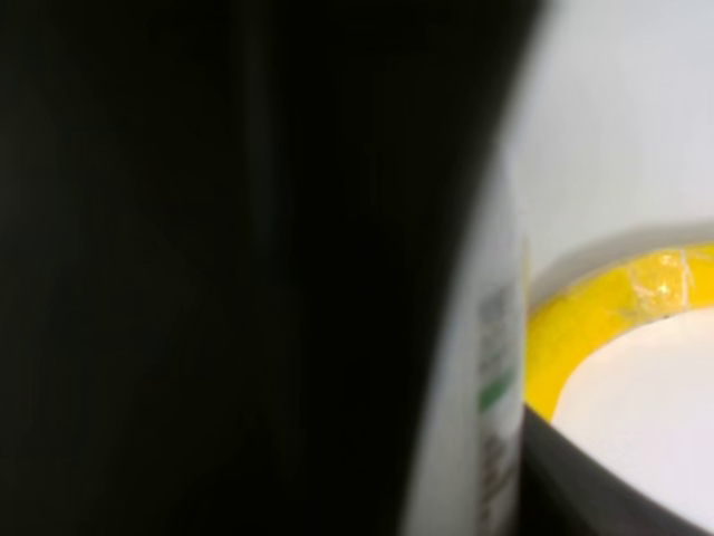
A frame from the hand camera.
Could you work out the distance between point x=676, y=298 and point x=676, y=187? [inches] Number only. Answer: 2.2
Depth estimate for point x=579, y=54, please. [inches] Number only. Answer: 11.8
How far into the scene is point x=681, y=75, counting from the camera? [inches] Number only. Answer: 12.0
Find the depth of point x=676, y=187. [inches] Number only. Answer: 12.3
